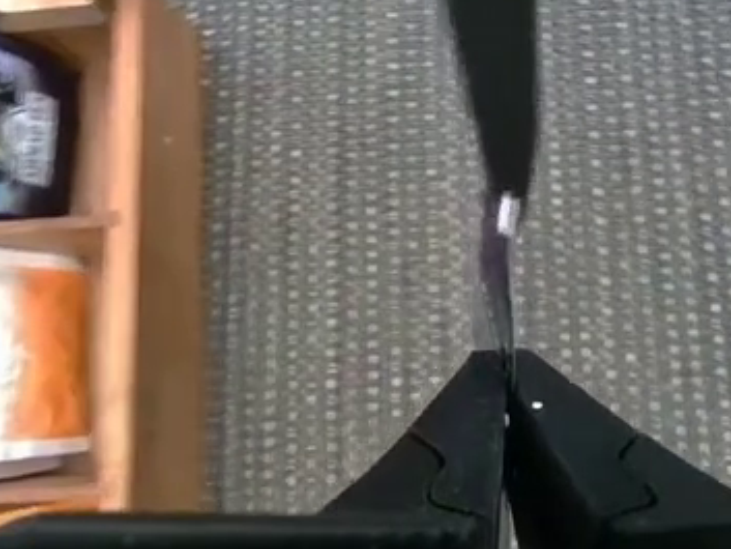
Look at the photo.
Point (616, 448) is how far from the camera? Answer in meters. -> 0.068 m
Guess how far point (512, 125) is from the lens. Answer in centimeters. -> 9.4 cm
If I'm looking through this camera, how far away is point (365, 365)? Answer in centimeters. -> 23.4 cm
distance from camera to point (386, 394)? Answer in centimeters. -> 23.1 cm
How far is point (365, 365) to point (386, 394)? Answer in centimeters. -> 1.2 cm
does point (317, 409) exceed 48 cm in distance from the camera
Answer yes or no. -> No
